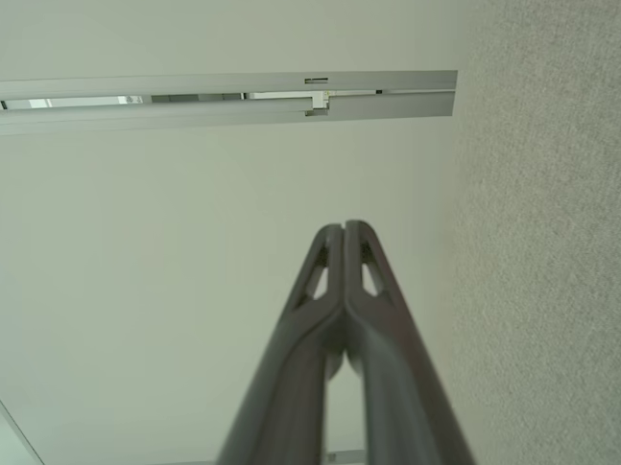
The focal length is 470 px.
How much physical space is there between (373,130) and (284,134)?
14.3cm

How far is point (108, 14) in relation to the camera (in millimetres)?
640

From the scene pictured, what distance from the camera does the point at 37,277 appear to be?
2.921 feet

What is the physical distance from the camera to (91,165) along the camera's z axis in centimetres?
75.8

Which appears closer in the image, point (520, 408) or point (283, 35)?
point (520, 408)

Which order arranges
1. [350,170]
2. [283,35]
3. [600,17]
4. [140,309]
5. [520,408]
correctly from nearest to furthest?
[600,17], [520,408], [283,35], [350,170], [140,309]

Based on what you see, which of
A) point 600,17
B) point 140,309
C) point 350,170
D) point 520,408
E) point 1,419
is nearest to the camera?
point 600,17

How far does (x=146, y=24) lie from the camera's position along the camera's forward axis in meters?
0.649

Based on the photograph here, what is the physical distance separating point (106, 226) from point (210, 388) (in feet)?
1.548

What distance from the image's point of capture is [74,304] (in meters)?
0.933

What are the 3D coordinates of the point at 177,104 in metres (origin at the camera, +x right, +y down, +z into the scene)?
(-0.196, -0.191, 0.701)

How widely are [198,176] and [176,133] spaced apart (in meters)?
0.081

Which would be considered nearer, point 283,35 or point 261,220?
point 283,35

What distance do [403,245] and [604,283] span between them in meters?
0.694

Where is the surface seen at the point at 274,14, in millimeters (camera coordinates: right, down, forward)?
(-50, -305, 649)

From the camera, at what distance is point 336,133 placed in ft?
2.469

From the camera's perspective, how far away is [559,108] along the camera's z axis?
0.734 feet

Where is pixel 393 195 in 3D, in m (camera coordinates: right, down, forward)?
(0.147, -0.065, 0.823)

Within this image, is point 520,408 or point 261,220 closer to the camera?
point 520,408

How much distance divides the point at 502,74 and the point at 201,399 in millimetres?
1035

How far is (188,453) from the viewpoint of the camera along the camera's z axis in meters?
1.262

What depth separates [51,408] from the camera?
44.55 inches

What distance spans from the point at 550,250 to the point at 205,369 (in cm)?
94.0
